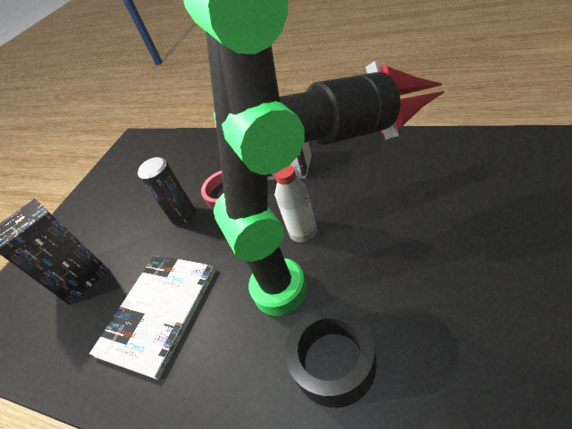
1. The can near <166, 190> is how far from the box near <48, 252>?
About 20.6 centimeters.
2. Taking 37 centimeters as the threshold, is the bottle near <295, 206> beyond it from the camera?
Yes
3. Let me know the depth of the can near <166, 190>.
Roughly 65.1 centimeters from the viewpoint.
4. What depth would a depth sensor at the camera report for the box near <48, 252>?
Its depth is about 59.0 centimeters.
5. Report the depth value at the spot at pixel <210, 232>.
Depth: 68.8 centimeters.
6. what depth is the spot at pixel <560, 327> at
The depth is 44.6 centimeters.
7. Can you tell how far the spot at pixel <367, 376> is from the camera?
Roughly 42.0 centimeters.
